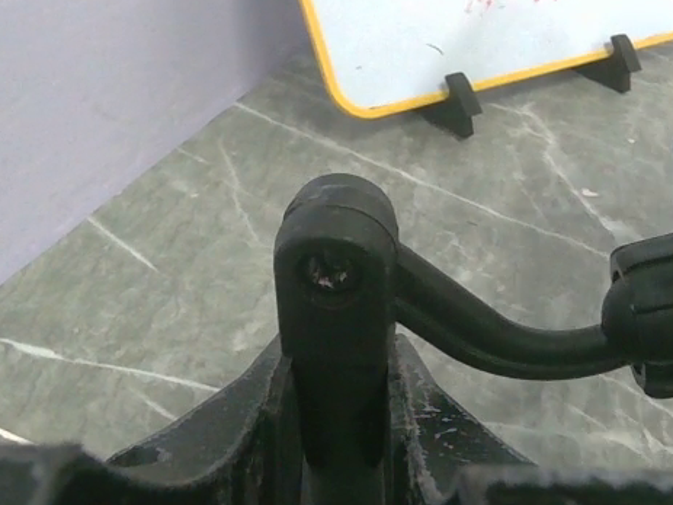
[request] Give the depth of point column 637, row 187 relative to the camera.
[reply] 0.365 metres
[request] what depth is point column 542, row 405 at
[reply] 0.248 metres
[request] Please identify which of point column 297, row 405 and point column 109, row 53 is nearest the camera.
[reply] point column 297, row 405
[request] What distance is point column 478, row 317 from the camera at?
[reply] 0.107 metres
